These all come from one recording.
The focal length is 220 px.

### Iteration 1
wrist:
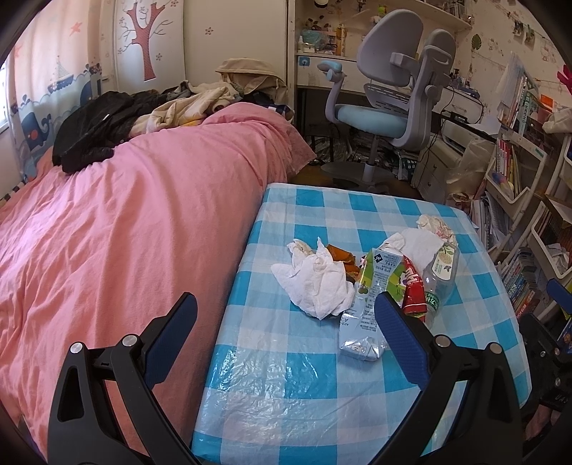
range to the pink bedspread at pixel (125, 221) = 0.287m.
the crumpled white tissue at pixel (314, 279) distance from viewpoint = 0.252m.

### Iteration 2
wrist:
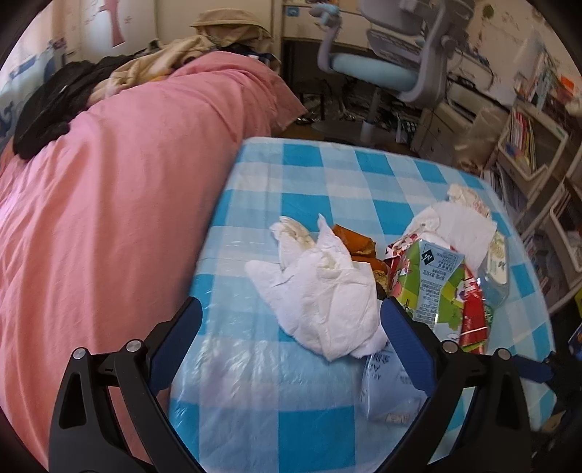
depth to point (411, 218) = 0.247m.
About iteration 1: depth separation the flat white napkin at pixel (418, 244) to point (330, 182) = 0.935m.
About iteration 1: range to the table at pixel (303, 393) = 0.182m.
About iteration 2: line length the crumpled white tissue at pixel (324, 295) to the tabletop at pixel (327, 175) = 0.185m.
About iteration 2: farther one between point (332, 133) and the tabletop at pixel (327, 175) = Point (332, 133).
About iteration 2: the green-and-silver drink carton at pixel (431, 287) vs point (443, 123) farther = Point (443, 123).
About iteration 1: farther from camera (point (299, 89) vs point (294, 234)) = Point (299, 89).
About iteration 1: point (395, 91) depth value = 0.574m.
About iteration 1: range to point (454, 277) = 0.233m.
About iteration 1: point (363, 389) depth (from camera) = 0.182m.
